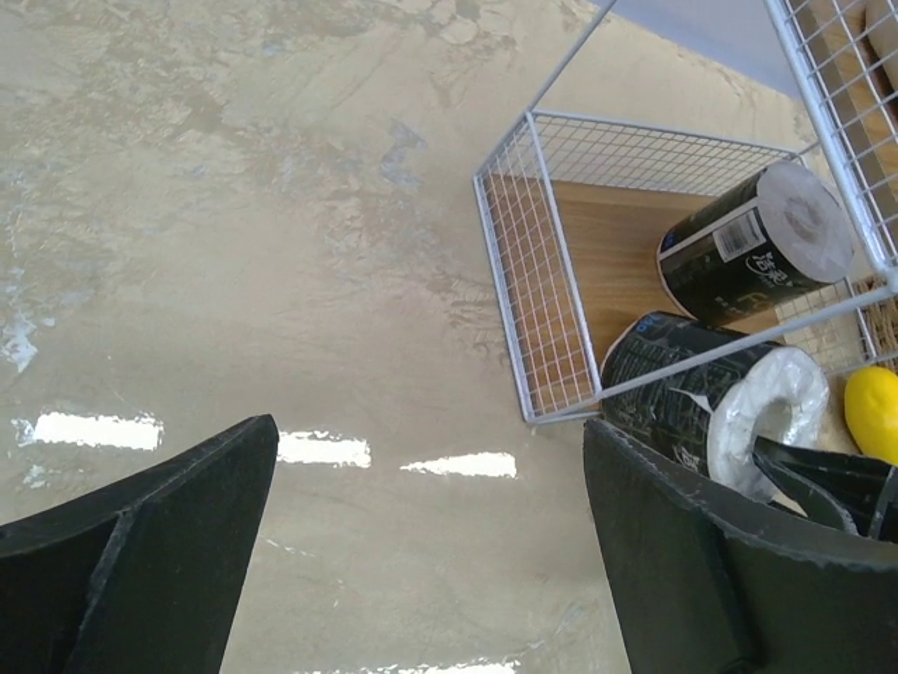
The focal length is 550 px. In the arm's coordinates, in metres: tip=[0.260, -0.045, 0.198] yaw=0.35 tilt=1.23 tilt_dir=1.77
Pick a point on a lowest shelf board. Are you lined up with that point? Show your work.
Lowest shelf board: at (612, 225)
Where the gripper would land if it went straight down: (311, 493)
Error right in the image: about 0.228 m
Error up in the image: about 0.225 m
Image right, in the arm's axes = (cos(yaw), sin(yaw)) = (cos(0.35), sin(0.35)) = (0.939, 0.343)
Image up, in the arm's axes = (-sin(yaw), cos(yaw)) = (-0.343, 0.939)
Move = error right * image right + error up * image up = 0.228 * (0.939, 0.343) + 0.225 * (-0.343, 0.939) = (0.137, 0.289) m
New position = tip + move = (0.260, -0.045) + (0.137, 0.289) = (0.397, 0.244) m
Length of the move = sqrt(0.137^2 + 0.289^2) = 0.320 m
Lined up (within 0.02 m)? 0.320 >= 0.02, so no
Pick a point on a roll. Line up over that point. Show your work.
Roll: at (772, 242)
Where the gripper would land if it went straight down: (311, 493)
Error right in the image: about 0.279 m
Error up in the image: about 0.167 m
Image right, in the arm's axes = (cos(yaw), sin(yaw)) = (cos(0.35), sin(0.35)) = (0.939, 0.343)
Image up, in the arm's axes = (-sin(yaw), cos(yaw)) = (-0.343, 0.939)
Move = error right * image right + error up * image up = 0.279 * (0.939, 0.343) + 0.167 * (-0.343, 0.939) = (0.205, 0.253) m
New position = tip + move = (0.260, -0.045) + (0.205, 0.253) = (0.465, 0.208) m
Length of the move = sqrt(0.205^2 + 0.253^2) = 0.326 m
Lined up already (within 0.02 m)? 0.326 >= 0.02, so no
